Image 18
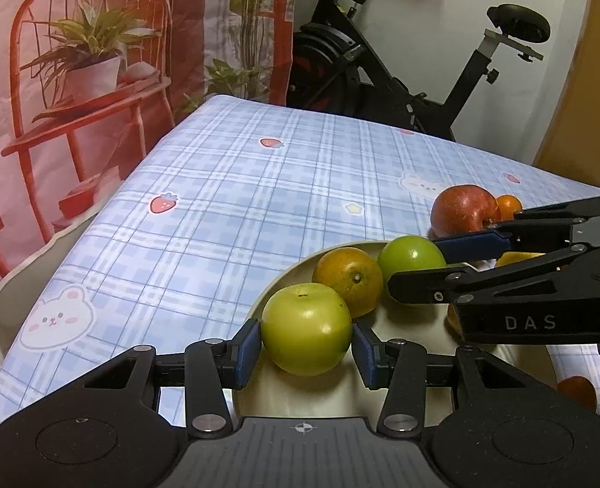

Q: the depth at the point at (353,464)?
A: I'd estimate 4.9cm.
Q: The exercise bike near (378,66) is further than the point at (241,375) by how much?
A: By about 90.3cm.
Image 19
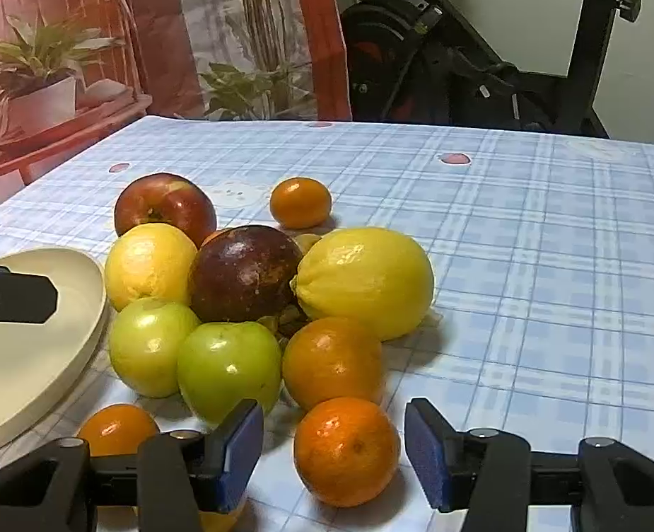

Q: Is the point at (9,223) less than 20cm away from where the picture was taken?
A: no
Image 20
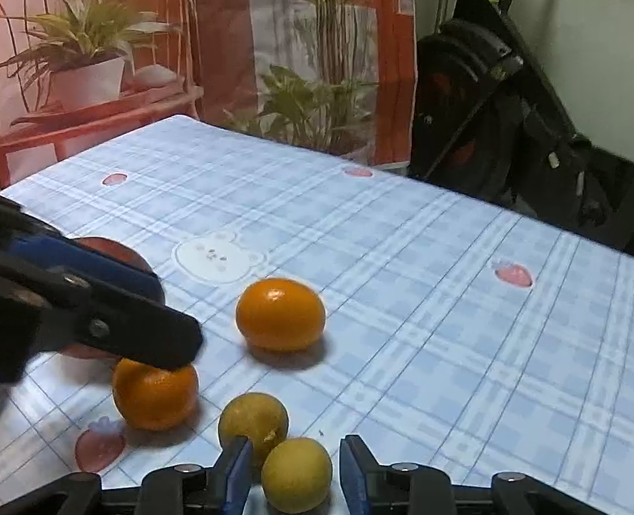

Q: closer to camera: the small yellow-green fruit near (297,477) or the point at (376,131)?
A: It's the small yellow-green fruit near (297,477).
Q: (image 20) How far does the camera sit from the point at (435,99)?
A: About 116.5cm.
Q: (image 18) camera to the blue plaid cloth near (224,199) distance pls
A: Around 29.0cm.
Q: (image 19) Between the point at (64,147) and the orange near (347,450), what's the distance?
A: Around 99.0cm, point to point.
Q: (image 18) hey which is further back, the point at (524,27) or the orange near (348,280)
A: The point at (524,27) is more distant.
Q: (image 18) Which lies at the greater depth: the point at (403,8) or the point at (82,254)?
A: The point at (403,8) sits farther back.
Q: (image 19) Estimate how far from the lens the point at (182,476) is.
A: The point at (182,476) sits about 7.9cm away.
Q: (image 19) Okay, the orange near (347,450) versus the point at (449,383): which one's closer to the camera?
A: The orange near (347,450), by the look of it.
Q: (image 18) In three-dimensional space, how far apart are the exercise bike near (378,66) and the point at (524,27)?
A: That's roughly 53.8cm.
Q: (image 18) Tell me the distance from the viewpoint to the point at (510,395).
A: Close to 5.9cm.
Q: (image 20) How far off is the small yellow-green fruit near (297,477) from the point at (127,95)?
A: Estimated: 87.0cm.
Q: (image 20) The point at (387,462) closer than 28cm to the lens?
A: yes
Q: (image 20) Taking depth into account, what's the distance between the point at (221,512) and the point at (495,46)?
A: About 110.1cm apart.
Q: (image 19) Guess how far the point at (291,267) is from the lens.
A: 25.4cm.
